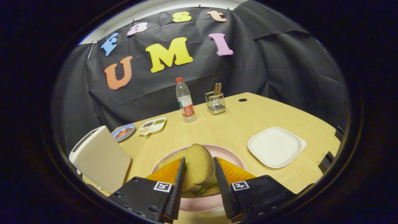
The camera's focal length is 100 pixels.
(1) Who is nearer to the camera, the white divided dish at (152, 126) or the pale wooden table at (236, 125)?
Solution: The pale wooden table
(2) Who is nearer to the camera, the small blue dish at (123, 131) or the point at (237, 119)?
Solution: The point at (237, 119)
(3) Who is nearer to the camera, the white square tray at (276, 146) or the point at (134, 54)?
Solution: The white square tray at (276, 146)
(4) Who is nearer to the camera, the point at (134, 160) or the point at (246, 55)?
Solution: The point at (134, 160)
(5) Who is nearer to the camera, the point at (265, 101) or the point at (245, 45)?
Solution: The point at (265, 101)
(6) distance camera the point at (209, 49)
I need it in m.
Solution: 0.693 m
